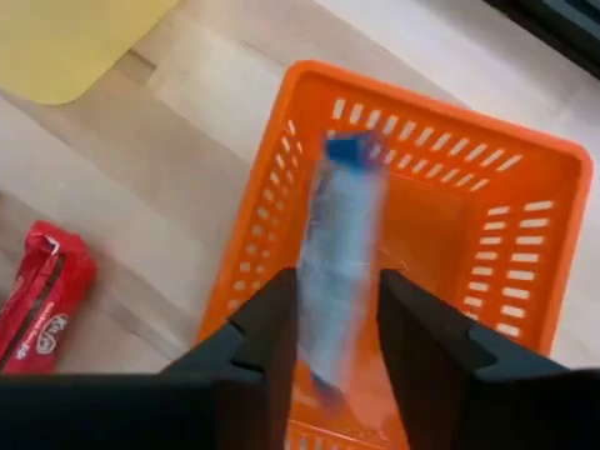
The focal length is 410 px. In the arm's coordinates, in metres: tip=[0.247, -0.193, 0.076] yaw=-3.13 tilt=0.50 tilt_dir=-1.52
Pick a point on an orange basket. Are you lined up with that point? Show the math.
Orange basket: at (474, 238)
Spot straight below the gripper: (334, 287)
Gap right in the image ≈ 0.064 m
Gap up in the image ≈ 0.023 m
Image right, in the arm's axes = (cos(yaw), sin(yaw)) = (cos(-3.13), sin(-3.13)) = (-1.000, -0.012)
Image up, in the arm's axes = (-sin(yaw), cos(yaw)) = (0.012, -1.000)
Move = gap right × image right + gap up × image up = 0.064 × (-1.000, -0.012) + 0.023 × (0.012, -1.000) = (-0.064, -0.024) m
New position = tip + move = (0.247, -0.193) + (-0.064, -0.024) = (0.183, -0.217) m
Length of the move = √((-0.064)² + (-0.024)²) = 0.068 m
Lined up (within 0.02 m)? 0.068 ≥ 0.02, so no
